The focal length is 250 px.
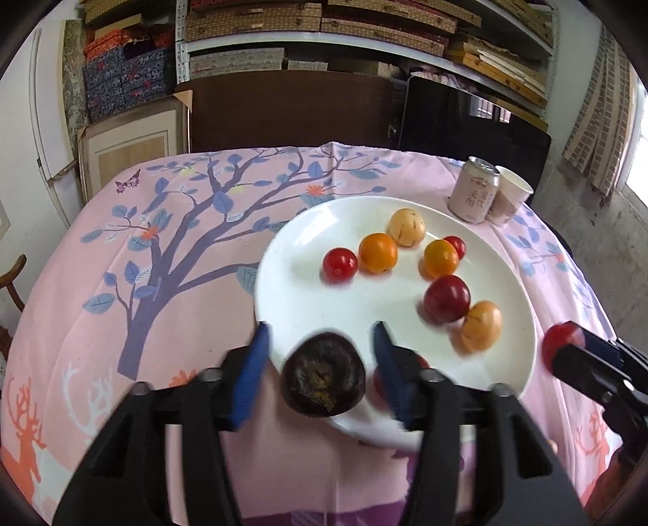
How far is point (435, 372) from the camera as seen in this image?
0.076 meters

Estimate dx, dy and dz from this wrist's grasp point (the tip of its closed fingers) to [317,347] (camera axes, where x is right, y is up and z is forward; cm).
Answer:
(-0.1, -0.1, -2.5)

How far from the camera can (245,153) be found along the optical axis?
1.328 ft

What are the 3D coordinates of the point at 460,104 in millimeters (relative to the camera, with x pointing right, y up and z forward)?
(590, 685, 760)

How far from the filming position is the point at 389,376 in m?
0.088

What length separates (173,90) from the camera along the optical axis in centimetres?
73.5

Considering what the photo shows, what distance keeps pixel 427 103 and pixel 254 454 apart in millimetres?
1118

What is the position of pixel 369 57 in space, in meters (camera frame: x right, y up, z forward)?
(0.216, 0.918, 0.788)

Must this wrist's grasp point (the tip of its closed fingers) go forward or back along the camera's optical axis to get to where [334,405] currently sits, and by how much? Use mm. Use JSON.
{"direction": "back", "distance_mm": 39}

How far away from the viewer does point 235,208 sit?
291 millimetres

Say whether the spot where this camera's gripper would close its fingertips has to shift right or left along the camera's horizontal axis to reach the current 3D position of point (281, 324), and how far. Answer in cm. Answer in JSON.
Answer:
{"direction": "left", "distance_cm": 2.7}

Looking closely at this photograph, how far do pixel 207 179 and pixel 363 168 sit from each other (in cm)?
25.3

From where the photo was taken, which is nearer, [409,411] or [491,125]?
[409,411]

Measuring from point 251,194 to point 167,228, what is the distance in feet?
0.397

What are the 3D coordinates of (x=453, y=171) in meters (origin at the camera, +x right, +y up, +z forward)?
(0.285, 0.203, 0.450)

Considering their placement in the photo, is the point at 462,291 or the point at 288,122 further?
the point at 288,122

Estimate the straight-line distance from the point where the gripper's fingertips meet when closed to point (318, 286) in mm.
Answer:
86

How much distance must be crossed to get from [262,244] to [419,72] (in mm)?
1128

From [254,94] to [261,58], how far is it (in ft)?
0.576

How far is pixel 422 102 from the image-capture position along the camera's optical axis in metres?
0.774

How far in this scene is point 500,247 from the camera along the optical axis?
291 mm

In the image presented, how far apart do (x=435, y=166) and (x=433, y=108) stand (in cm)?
58.7

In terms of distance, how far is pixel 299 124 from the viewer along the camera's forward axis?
88.4 centimetres

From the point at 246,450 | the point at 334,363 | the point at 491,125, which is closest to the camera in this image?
the point at 334,363

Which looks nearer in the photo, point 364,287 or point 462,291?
point 462,291

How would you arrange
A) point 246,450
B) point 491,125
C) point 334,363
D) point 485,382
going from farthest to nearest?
point 491,125, point 485,382, point 246,450, point 334,363

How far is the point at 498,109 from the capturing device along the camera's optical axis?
750mm
